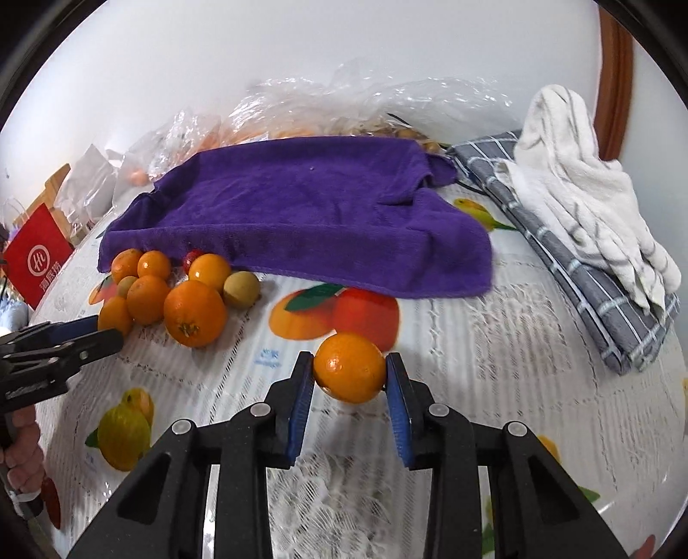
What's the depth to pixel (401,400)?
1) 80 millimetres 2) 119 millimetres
1

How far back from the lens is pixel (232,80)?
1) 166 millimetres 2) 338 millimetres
2

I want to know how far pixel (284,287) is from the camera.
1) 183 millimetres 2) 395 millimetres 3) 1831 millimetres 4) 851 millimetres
1

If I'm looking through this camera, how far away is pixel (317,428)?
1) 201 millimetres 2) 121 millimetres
2

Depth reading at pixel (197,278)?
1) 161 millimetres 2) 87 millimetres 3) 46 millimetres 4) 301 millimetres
1

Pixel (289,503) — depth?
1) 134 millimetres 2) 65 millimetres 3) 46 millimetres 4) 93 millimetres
4

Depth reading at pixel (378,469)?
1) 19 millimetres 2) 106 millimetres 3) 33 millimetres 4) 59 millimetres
2

